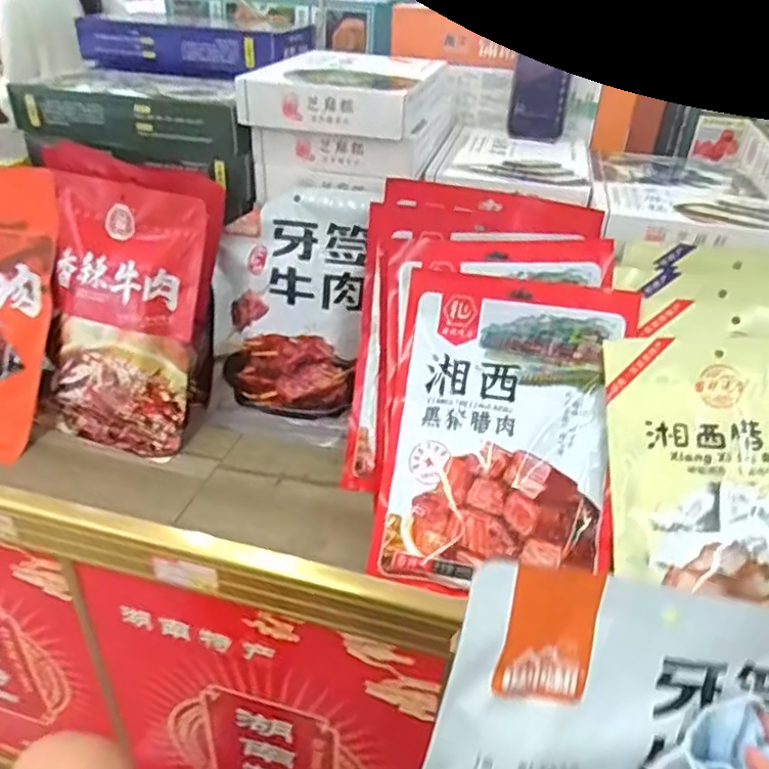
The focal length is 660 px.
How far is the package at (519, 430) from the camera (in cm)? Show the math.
Endpoints: (501, 277), (461, 593)
Physical size ≈ 30.2 cm
Size in the image = √((501 − 461)² + (593 − 277)²) = 319 px
Depth = focal length × physical size ÷ size in the image = 660 × 30.2 ÷ 319 = 62.5 cm
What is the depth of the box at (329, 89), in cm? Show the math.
Endpoints: (239, 76), (448, 94)
Physical size ≈ 23.7 cm
Size in the image = √((448 − 239)² + (94 − 76)²) = 210 px
Depth = focal length × physical size ÷ size in the image = 660 × 23.7 ÷ 210 = 74.5 cm
